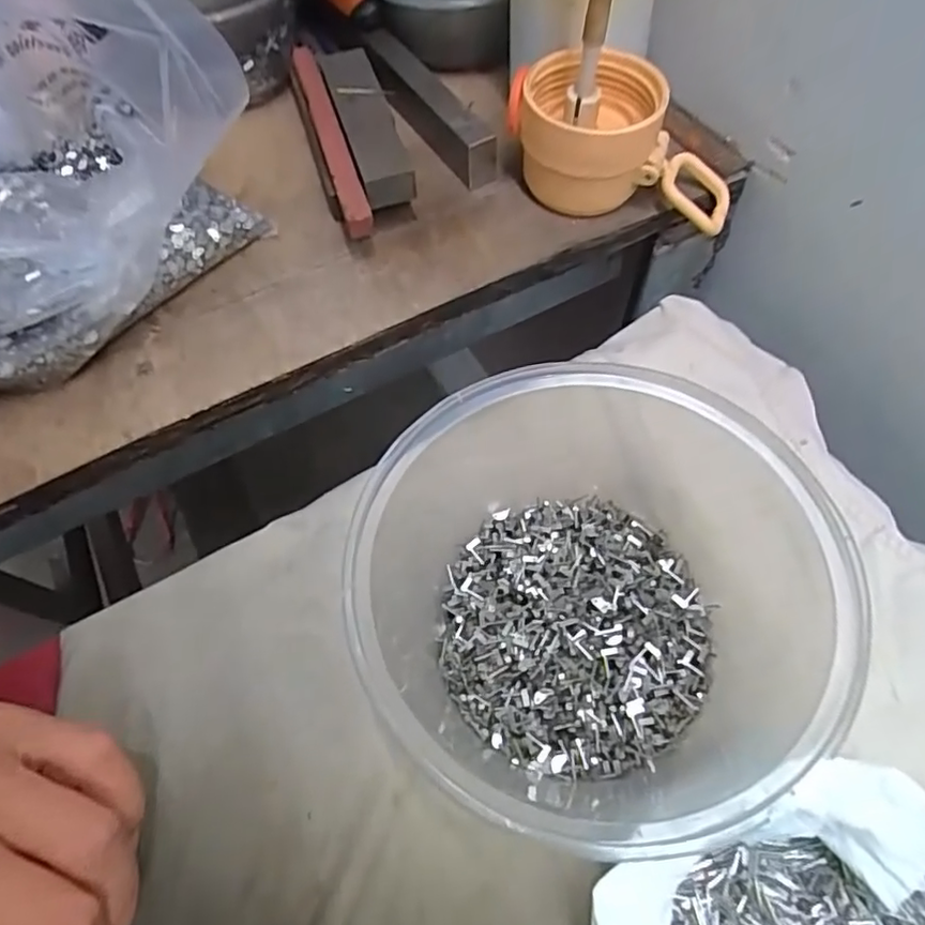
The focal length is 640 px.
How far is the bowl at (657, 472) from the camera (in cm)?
20.9
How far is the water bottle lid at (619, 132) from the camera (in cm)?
30.2
